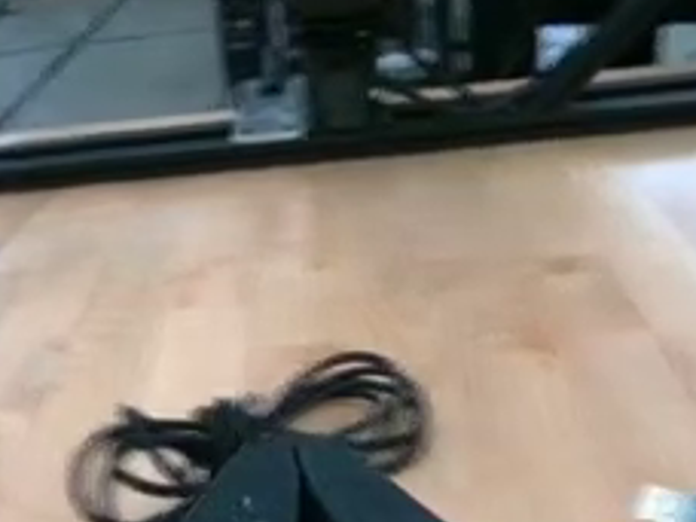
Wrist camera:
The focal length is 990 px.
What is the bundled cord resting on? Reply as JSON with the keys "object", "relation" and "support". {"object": "bundled black cord", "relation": "on", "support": "light wooden surface"}
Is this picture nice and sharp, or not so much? Not sharp; rather blurry
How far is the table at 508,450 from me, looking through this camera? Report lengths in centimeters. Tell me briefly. Somewhere near 39.2 centimetres.
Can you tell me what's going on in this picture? A dark gripper is close to a coiled black cable lying on a light wooden surface, with a dark bar and some equipment beyond it.
